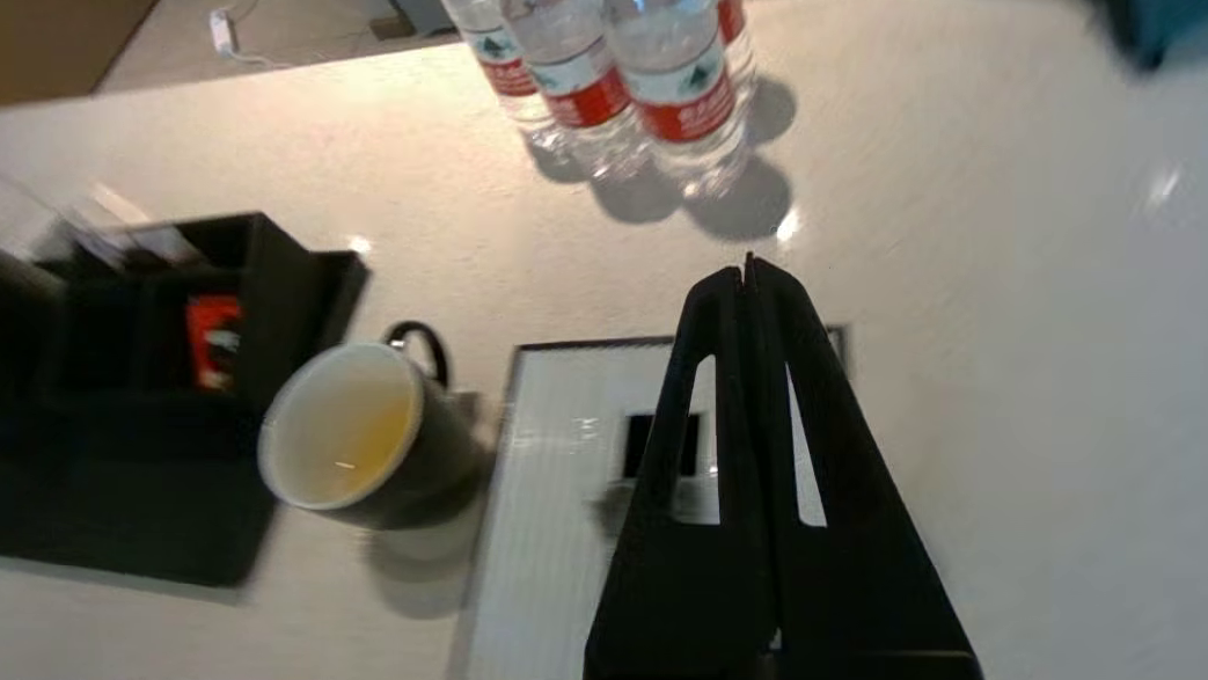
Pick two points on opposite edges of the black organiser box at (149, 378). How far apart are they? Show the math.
Real size ≈ 25.6 cm
Endpoints: (75, 564), (214, 218)
Size in the image = sqrt((214 - 75)^2 + (564 - 218)^2) = 373 px
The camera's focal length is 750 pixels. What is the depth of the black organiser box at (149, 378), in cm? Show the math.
Depth = focal length * real size / size in the image = 750 * 25.6 / 373 = 51.5 cm
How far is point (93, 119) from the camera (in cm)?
76.7
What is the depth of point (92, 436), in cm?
54.6
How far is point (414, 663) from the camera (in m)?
0.41
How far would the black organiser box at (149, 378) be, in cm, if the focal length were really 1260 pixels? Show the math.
Depth = focal length * real size / size in the image = 1260 * 25.6 / 373 = 86.5 cm
